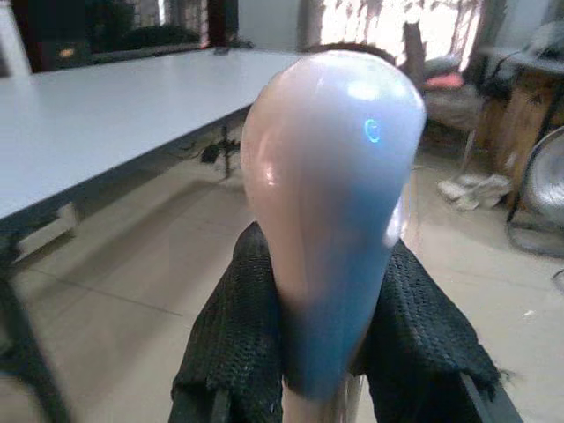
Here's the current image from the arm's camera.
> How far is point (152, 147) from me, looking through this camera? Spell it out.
Nineteen inches.
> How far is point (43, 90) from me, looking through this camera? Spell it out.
Thirty inches.
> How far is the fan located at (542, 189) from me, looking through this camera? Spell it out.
Fifty inches.
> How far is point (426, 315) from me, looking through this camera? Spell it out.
Two inches.
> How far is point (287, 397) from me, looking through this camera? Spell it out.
Three inches.
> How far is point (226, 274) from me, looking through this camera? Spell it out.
Three inches.
